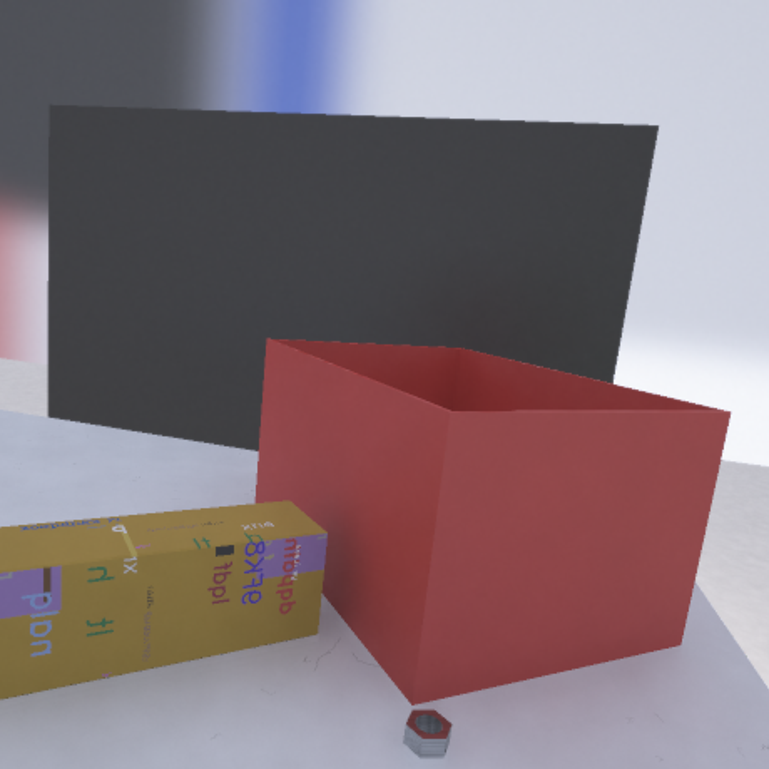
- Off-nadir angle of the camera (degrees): 81 deg
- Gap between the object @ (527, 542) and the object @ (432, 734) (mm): 14 millimetres
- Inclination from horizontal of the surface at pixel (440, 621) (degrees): 90 deg
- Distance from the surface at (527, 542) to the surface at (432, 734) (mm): 87 millimetres
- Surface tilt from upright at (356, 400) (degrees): 0 deg
